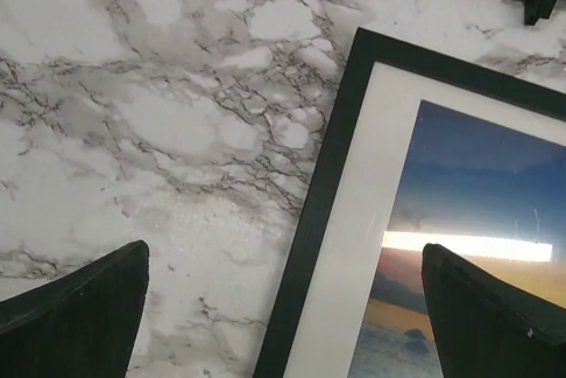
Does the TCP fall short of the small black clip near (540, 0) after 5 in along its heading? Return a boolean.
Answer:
true
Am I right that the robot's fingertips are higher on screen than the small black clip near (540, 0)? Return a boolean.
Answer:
false
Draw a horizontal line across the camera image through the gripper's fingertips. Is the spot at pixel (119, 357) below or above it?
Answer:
below
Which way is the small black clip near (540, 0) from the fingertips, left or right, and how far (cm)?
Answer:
20.3 cm right
